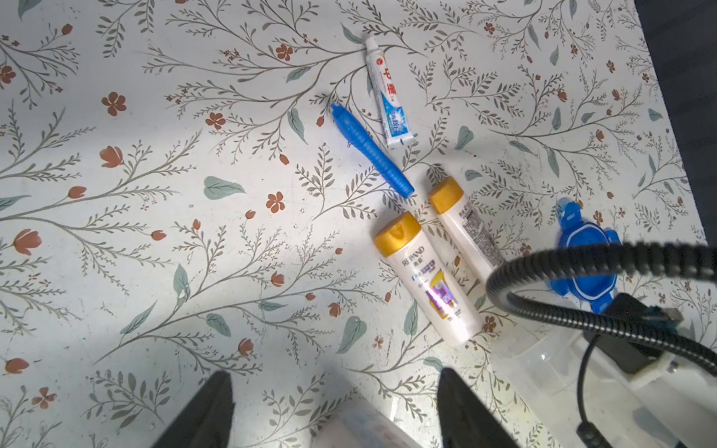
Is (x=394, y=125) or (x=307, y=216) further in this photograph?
(x=394, y=125)

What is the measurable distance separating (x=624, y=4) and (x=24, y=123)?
743 mm

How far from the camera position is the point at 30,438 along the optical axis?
20.0cm

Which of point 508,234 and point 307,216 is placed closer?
point 307,216

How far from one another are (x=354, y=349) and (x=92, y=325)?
198 millimetres

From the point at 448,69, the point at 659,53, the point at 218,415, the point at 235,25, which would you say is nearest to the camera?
the point at 218,415

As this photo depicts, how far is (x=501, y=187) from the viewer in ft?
1.245

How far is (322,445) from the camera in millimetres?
259

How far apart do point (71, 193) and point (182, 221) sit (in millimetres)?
76

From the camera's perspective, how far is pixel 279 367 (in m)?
0.267

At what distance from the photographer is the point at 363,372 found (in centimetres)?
29.6

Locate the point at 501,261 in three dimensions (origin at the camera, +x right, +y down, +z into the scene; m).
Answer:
(0.135, 0.032, 0.334)

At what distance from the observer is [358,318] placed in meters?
0.298

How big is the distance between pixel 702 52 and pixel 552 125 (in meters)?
0.317

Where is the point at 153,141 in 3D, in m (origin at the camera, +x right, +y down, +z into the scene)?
(-0.161, -0.061, 0.241)

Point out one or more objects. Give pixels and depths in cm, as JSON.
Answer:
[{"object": "toothpaste tube", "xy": [389, 100], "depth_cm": 31.5}]

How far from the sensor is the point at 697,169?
0.559 metres

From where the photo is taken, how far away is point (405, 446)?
0.215 meters
